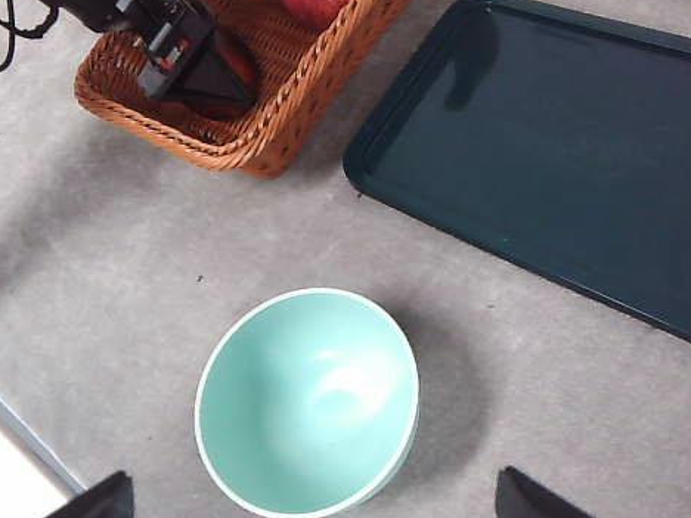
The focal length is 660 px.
Moving the tray seen at x=598, y=143 over to the bowl seen at x=306, y=402 requires a horizontal shift in the frame to the left.
The way the tray seen at x=598, y=143 must go, vertically in the frame, to land at the bowl seen at x=306, y=402 is down.
